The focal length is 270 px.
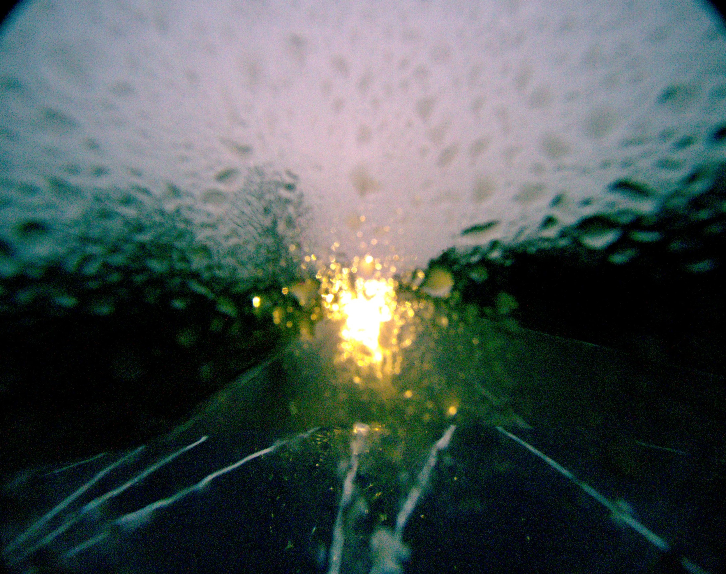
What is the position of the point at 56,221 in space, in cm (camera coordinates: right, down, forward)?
(-4508, -952, 3958)

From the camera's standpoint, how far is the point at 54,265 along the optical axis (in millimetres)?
40463

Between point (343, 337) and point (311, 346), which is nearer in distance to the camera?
point (311, 346)

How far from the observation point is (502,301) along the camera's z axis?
18.8 metres

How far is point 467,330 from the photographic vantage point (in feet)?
33.7

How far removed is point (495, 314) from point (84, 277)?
56.4 m

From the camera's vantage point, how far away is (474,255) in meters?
29.0

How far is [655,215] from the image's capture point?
10.9 m

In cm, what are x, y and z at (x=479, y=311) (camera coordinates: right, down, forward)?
(859, 179, 1937)

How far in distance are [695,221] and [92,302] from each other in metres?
64.1

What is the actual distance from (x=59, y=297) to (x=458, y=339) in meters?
54.9

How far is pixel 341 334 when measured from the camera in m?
9.99

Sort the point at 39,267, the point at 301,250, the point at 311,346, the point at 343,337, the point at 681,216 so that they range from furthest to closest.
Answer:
the point at 39,267 > the point at 301,250 > the point at 681,216 > the point at 343,337 > the point at 311,346

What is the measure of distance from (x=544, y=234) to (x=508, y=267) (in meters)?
6.06

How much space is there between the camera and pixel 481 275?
25.2 m

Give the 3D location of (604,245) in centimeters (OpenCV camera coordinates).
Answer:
(1108, -186, 1215)

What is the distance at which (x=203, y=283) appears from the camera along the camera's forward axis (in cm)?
6589

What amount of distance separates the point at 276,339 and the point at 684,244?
1545 cm

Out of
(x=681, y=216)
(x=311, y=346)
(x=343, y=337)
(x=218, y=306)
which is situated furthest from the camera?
(x=218, y=306)

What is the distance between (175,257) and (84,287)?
13.1m

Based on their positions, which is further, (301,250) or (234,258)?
(234,258)

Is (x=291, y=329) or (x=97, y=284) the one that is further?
(x=97, y=284)

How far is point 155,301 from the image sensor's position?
131 feet
